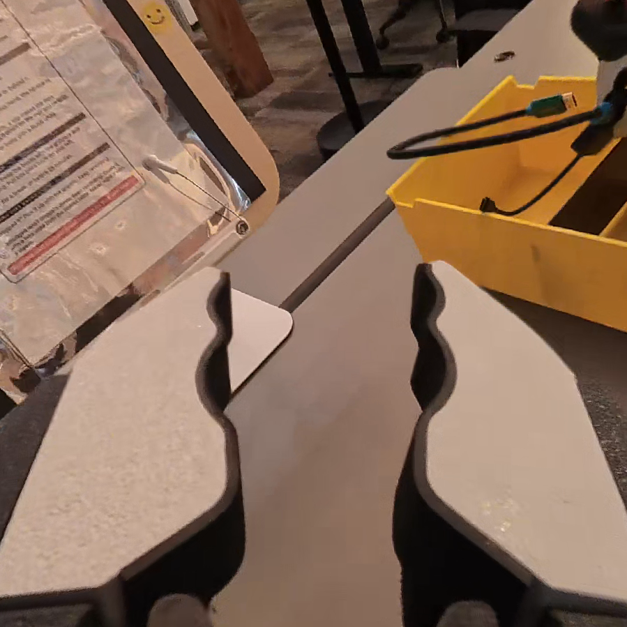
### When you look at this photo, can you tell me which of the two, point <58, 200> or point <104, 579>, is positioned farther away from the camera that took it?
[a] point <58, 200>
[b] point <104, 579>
[a]

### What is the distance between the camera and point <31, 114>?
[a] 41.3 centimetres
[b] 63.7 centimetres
[a]

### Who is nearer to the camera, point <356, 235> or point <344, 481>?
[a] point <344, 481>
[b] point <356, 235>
[a]

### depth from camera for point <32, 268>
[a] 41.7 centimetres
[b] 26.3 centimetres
[a]

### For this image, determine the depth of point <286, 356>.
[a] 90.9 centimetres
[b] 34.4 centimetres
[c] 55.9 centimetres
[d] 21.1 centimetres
[c]

